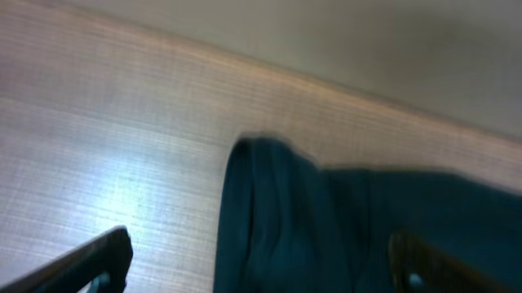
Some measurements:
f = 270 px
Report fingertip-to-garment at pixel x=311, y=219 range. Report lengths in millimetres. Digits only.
120
